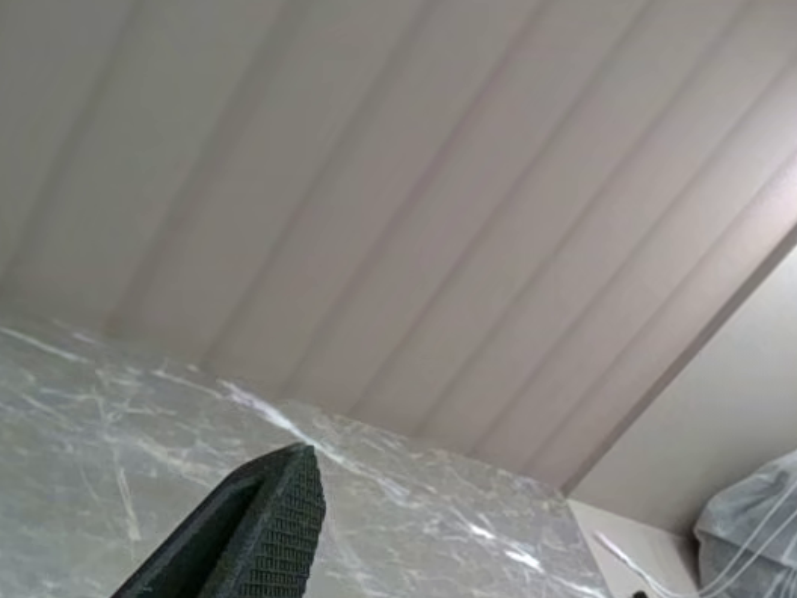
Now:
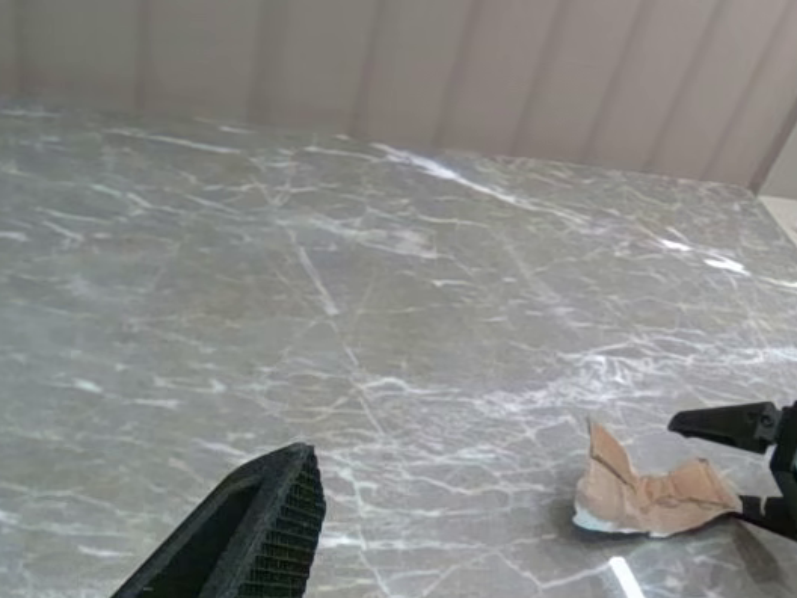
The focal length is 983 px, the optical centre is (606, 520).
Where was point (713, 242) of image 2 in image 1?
[516, 535]
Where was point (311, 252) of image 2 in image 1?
[130, 474]
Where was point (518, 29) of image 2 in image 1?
[382, 319]
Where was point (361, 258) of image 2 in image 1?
[178, 489]
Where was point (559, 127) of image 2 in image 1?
[400, 404]
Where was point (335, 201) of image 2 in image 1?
[168, 428]
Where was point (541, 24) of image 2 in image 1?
[404, 320]
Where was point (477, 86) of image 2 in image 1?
[333, 355]
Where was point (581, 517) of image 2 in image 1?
out of view
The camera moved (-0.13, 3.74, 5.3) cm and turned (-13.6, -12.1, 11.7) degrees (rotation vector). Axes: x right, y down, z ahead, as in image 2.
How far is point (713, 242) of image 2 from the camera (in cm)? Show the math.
In image 1: (516, 535)
Lens distortion: small
Without the rotation = (516, 535) rotated by (13.6, 12.1, -11.7) degrees = (705, 295)
Shift in y = 295 - 242 = 53 px
Pixels from centre = 295 - 520 = -225 px
Depth = (focal length * move down - pixels from centre * move ahead) / shift = (983 * 3.74 - (-225) * 5.3) / 53 = (3676.42 - (-1192.5)) / 53 = 4868.92 / 53 = 91.9 cm
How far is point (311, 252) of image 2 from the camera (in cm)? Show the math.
In image 1: (130, 474)
Lens distortion: small
Without the rotation = (130, 474) rotated by (13.6, 12.1, -11.7) degrees = (333, 321)
Shift in y = 321 - 252 = 69 px
Pixels from centre = 321 - 520 = -199 px
Depth = (focal length * move down - pixels from centre * move ahead) / shift = (983 * 3.74 - (-199) * 5.3) / 69 = (3676.42 - (-1054.7)) / 69 = 4731.12 / 69 = 68.6 cm
